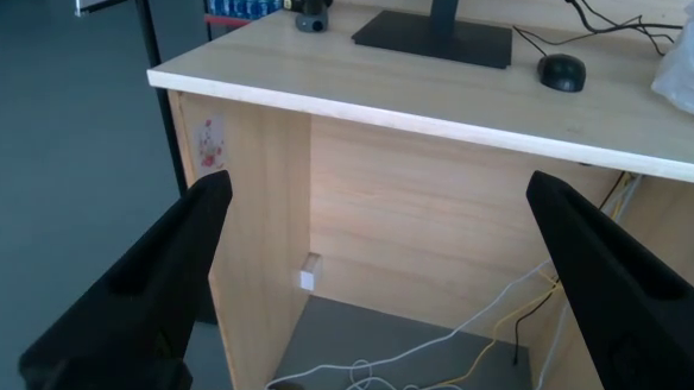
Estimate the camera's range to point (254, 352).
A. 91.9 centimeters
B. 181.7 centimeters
A
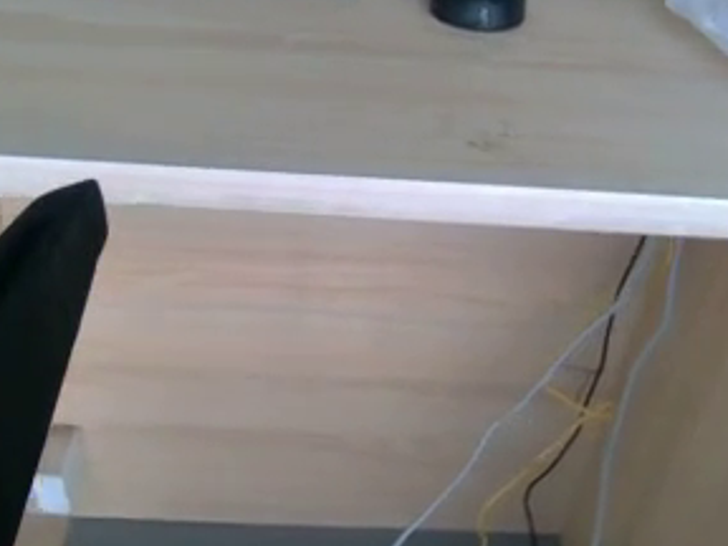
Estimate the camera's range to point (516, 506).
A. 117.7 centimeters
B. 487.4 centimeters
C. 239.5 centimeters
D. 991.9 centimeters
A
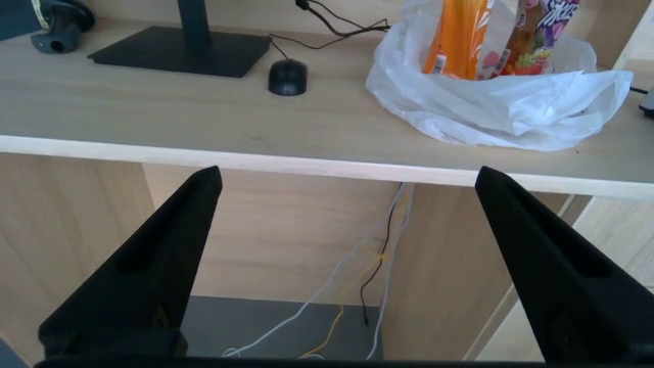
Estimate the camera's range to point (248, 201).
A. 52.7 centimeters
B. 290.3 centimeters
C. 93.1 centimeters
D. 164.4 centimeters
C
